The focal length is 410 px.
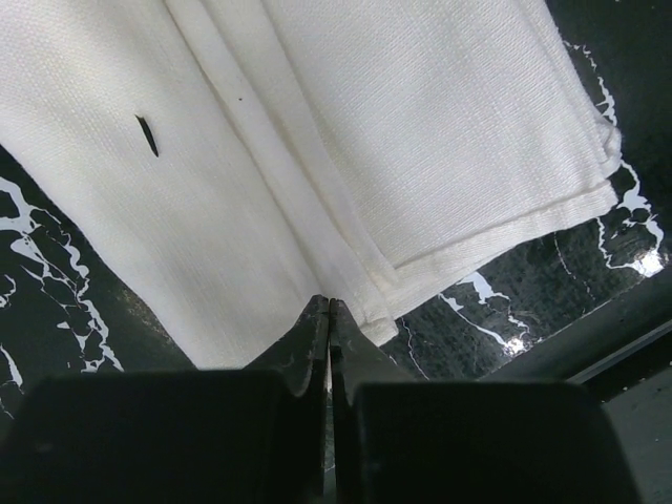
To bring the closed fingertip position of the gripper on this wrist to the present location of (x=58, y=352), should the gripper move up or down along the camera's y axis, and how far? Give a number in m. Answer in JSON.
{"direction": "down", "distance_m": 0.021}

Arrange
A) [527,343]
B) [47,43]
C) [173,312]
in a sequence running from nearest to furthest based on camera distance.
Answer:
1. [47,43]
2. [173,312]
3. [527,343]

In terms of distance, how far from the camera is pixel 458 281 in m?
0.162

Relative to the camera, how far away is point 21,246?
152mm

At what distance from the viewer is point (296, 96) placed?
0.428 feet

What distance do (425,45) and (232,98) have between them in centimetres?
6.3

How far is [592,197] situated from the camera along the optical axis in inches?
5.42

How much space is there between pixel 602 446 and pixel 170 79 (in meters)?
0.136

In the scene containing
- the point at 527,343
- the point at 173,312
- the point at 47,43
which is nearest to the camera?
the point at 47,43

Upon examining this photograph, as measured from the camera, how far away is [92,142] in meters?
0.127

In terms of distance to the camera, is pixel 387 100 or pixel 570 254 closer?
pixel 387 100

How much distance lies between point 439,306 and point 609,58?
105 mm

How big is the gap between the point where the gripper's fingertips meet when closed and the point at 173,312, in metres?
0.058

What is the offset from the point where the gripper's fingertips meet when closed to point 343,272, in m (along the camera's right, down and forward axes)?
(0.004, -0.013, 0.000)

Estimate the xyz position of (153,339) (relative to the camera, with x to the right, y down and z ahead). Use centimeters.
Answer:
(-7.5, 3.4, 16.7)

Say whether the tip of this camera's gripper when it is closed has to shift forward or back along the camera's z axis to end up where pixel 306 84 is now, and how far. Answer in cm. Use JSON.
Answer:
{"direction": "back", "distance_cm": 1.8}

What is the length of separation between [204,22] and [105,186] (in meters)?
0.060

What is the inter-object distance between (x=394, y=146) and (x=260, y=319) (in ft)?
0.262

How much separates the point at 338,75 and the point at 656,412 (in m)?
0.201

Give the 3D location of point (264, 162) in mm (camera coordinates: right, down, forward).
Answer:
(-24, -31, 136)

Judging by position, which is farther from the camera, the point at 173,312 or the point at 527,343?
the point at 527,343

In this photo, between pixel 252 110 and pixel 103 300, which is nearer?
pixel 252 110

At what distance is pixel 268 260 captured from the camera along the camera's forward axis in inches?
5.87

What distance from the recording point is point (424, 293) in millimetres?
156

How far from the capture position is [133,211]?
13.6 cm

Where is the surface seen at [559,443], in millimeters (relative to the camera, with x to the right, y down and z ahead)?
(17, 14, 31)

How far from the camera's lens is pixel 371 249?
0.486ft
